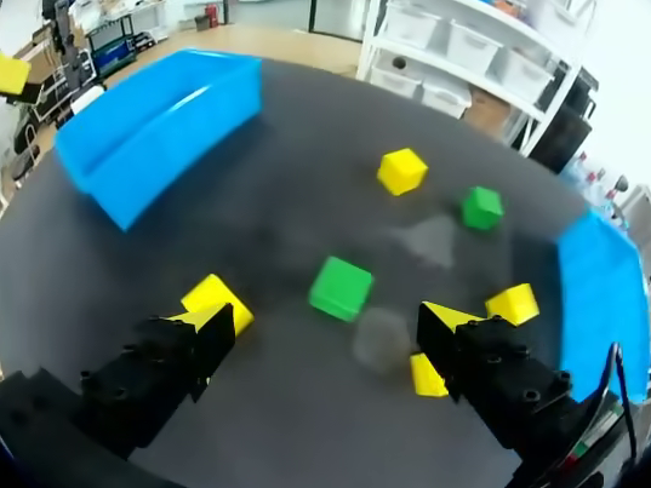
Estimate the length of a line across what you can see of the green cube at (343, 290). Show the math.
Actual span ≈ 3.2 cm
Edge pixels: (317, 277), (364, 301)
Span in the image = sqrt((364 - 317)^2 + (301 - 277)^2) = 53 px
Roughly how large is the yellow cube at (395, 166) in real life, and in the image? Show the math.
Actual span ≈ 4.3 cm
Edge pixels: (384, 155), (416, 187)
Span in the image = sqrt((416 - 384)^2 + (187 - 155)^2) = 45 px
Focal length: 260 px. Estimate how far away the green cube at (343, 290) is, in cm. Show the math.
Distance from the camera = focal length * actual span / span in the image = 260 * 3.2 / 53 = 15.7 cm
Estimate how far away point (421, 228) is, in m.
0.222
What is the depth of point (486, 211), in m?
0.211
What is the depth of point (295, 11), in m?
2.539
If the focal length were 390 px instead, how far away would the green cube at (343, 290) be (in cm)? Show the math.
Distance from the camera = focal length * actual span / span in the image = 390 * 3.2 / 53 = 23.5 cm
